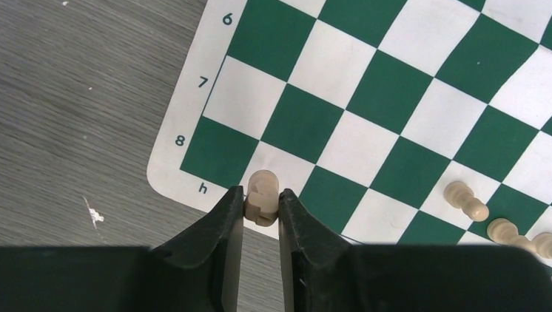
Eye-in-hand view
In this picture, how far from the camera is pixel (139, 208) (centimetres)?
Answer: 20
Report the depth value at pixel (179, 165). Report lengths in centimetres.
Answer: 19
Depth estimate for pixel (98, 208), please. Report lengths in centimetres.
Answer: 20
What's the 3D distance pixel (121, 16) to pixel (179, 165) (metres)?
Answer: 0.09
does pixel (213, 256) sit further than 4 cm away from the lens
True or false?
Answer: true
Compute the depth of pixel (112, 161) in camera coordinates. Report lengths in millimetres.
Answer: 193
